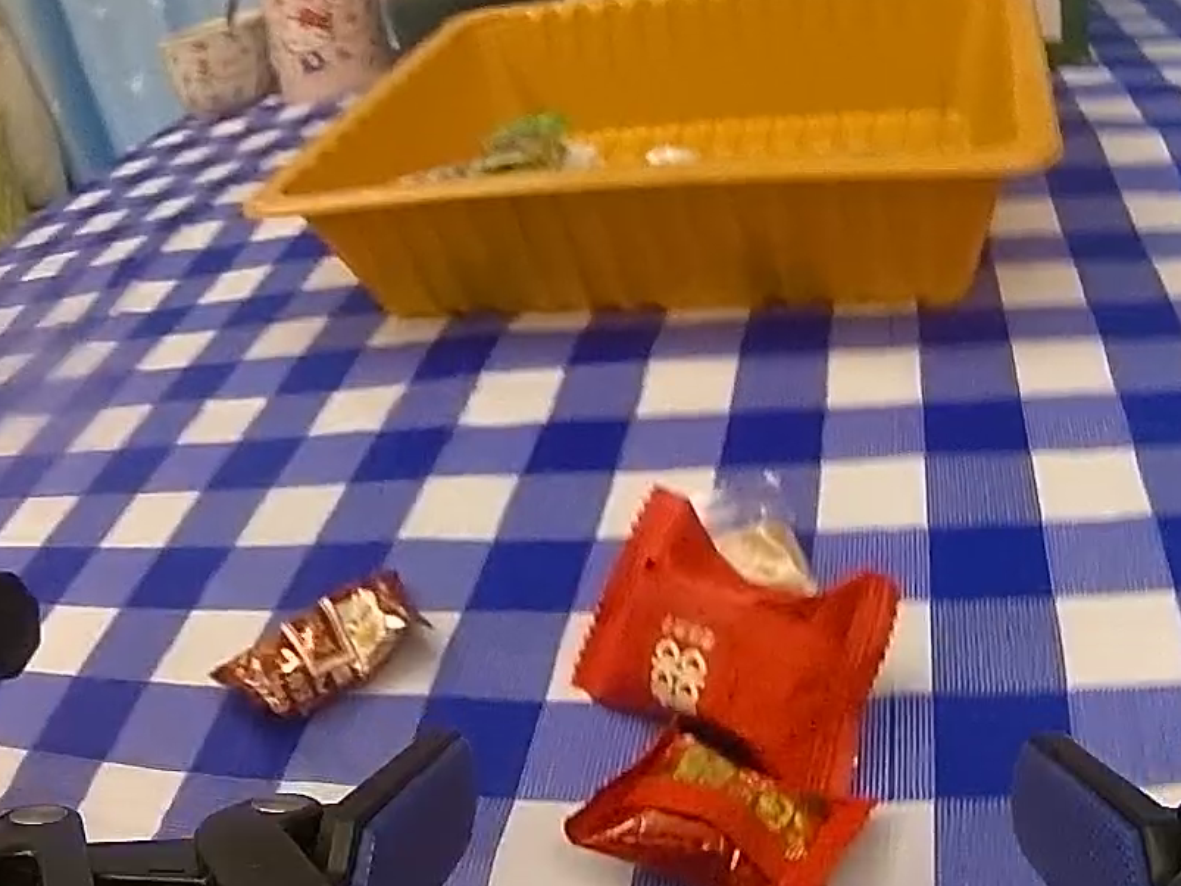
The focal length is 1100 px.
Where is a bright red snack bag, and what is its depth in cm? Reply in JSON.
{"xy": [700, 819], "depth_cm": 18.5}
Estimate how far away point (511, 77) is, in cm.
49.9
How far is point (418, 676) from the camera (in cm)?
24.6
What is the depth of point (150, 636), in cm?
26.8
